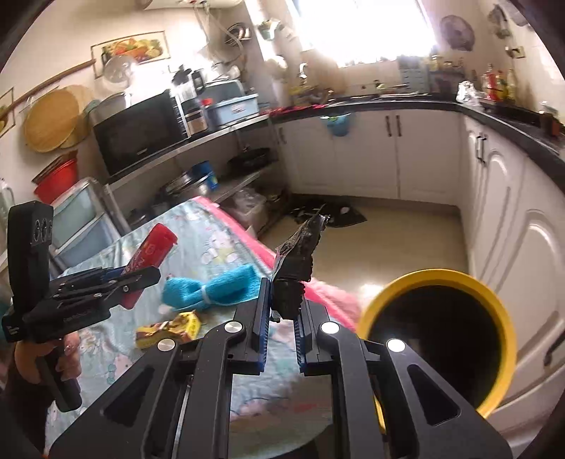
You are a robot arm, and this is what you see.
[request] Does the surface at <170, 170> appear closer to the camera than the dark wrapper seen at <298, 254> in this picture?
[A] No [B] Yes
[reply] A
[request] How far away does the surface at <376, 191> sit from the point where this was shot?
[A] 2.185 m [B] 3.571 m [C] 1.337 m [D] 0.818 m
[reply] C
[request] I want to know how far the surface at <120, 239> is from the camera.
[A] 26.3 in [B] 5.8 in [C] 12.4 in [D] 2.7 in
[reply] A
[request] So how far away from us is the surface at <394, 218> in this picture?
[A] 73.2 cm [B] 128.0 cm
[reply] B
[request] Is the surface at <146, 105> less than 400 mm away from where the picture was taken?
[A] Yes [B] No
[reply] B
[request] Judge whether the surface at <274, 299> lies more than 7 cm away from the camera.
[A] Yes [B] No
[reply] A
